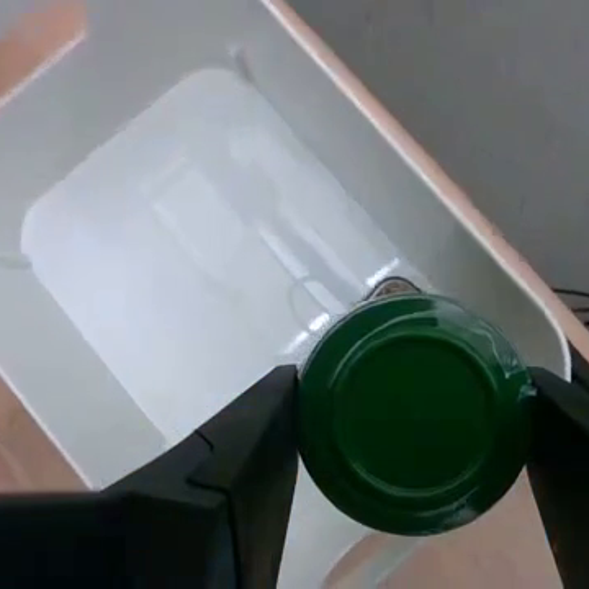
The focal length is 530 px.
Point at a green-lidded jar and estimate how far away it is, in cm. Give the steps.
Position in the image: (414, 377)
Endpoints: (416, 295), (416, 534)
Span in pixels = 534 − 295 = 239 px
True span ≈ 4.3 cm
Distance from the camera = focal length × true span ÷ span in pixels = 530 × 4.3 ÷ 239 = 9.5 cm
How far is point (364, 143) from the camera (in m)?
0.159
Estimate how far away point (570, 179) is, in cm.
105.5
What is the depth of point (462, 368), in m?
0.094
